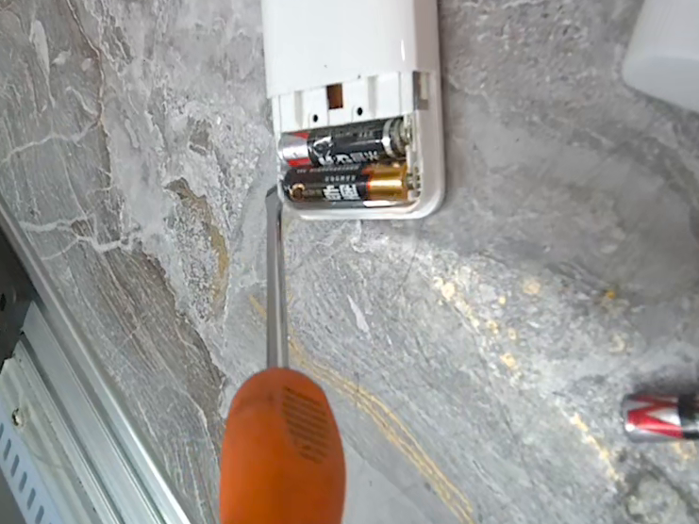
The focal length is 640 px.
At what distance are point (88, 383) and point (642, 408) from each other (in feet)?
0.805

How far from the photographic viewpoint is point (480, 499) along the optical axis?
0.184 m

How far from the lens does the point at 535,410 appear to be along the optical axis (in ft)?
0.565

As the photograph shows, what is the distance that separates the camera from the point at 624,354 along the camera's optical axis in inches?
6.21

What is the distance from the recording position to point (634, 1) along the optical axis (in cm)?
14.6

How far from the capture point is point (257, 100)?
21.3 cm

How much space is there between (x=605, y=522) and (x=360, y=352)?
3.00 inches

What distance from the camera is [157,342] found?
264 mm

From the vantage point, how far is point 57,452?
12.66 inches

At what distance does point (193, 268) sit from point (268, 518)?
16.2 cm

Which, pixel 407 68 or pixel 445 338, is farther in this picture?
pixel 445 338

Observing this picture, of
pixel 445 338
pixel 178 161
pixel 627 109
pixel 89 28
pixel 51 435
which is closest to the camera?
pixel 627 109

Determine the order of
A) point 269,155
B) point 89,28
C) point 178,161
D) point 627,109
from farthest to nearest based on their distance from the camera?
1. point 89,28
2. point 178,161
3. point 269,155
4. point 627,109

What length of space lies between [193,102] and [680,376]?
174 millimetres

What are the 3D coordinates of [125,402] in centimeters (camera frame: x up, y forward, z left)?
(-6.0, 28.2, 10.4)

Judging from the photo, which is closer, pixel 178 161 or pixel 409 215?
pixel 409 215

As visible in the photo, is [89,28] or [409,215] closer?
[409,215]

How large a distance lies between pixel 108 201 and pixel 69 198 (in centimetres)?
3.4

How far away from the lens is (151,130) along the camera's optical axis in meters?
0.249

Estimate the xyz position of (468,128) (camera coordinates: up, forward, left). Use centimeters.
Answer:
(3.4, 17.2, -3.0)

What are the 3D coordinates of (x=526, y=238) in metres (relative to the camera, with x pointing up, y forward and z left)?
(0.006, 0.167, -0.043)

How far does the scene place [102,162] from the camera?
0.889 ft

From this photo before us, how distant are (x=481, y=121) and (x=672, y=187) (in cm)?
4.7
